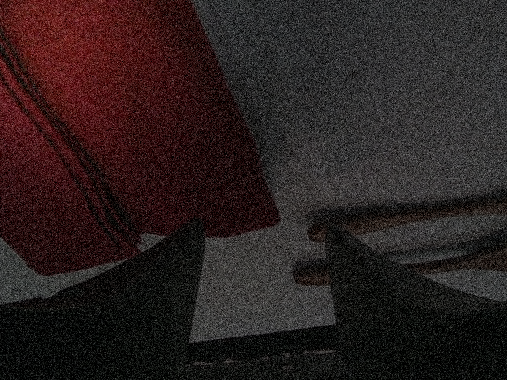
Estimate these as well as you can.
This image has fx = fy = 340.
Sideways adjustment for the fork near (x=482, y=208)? For the fork near (x=482, y=208): 10.8 cm to the right.
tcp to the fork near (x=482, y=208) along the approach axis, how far 1.7 cm or so.
